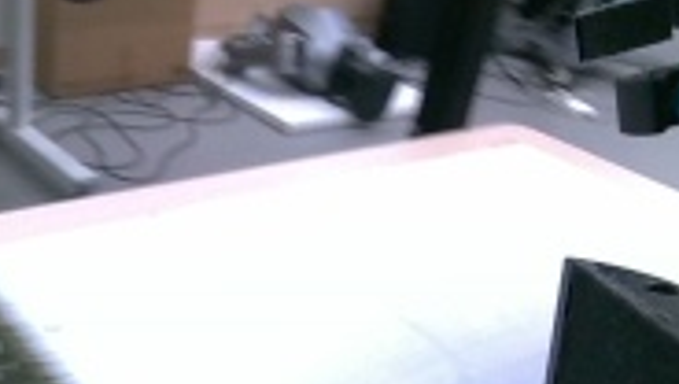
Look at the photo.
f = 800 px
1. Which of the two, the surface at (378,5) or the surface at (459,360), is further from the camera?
the surface at (378,5)
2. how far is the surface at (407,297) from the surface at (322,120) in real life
around 2.12 metres
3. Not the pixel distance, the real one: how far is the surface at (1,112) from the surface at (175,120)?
around 0.54 metres
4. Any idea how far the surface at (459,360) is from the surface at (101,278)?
around 0.21 metres
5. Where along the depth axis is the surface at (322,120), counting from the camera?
around 2.60 metres
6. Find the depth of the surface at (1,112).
around 2.14 metres
